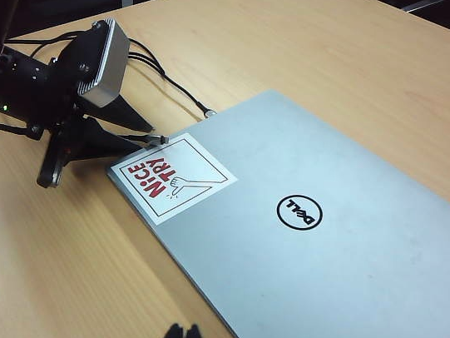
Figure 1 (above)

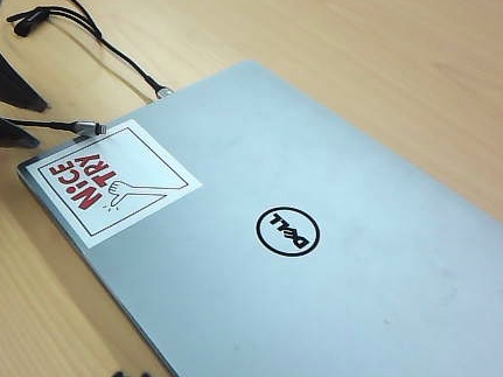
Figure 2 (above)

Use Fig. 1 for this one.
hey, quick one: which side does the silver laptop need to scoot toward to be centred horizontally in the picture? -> Left.
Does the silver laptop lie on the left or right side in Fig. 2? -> Right.
